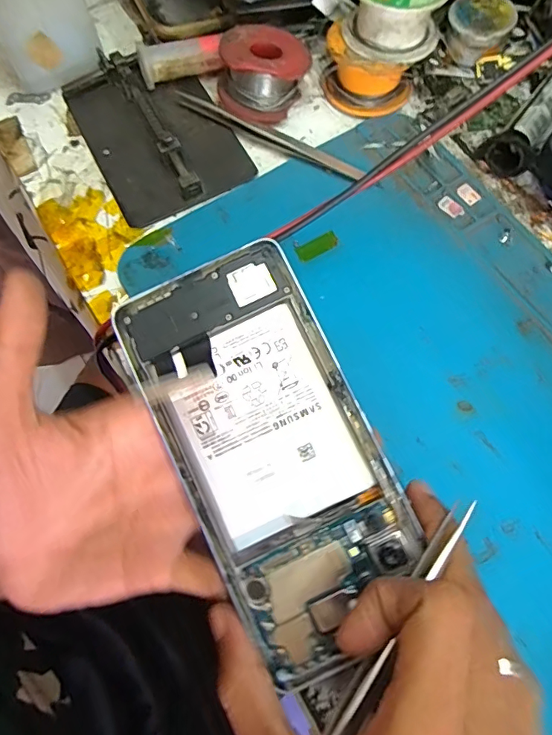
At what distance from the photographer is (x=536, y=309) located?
0.243 metres

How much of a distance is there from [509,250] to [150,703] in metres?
0.444

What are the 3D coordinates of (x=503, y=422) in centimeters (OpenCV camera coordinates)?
(10.6, 2.5, 22.2)

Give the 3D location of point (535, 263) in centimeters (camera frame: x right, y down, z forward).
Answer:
(13.7, -5.5, 25.2)

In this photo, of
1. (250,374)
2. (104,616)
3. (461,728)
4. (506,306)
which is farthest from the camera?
(104,616)

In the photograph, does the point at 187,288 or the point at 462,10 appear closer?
the point at 187,288

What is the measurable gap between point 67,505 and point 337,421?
0.378 ft

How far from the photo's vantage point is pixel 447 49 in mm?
296

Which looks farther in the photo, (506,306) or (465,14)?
(465,14)

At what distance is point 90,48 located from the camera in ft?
0.944

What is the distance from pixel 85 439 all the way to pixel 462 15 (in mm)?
320

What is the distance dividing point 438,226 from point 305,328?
0.412ft

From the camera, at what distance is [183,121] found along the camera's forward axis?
288 millimetres

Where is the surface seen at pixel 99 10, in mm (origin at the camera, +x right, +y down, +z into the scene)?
(-123, -249, 334)

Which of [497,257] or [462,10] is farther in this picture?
[462,10]

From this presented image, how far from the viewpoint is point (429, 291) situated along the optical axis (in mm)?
251

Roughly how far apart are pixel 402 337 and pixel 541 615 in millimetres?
133

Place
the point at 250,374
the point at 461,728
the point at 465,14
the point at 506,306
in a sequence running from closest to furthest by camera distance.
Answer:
the point at 461,728
the point at 250,374
the point at 506,306
the point at 465,14

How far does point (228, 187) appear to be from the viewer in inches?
10.75

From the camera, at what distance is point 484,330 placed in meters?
0.240

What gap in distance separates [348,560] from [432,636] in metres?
0.050

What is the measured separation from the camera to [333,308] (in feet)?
0.807

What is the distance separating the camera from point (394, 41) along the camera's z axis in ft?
0.852
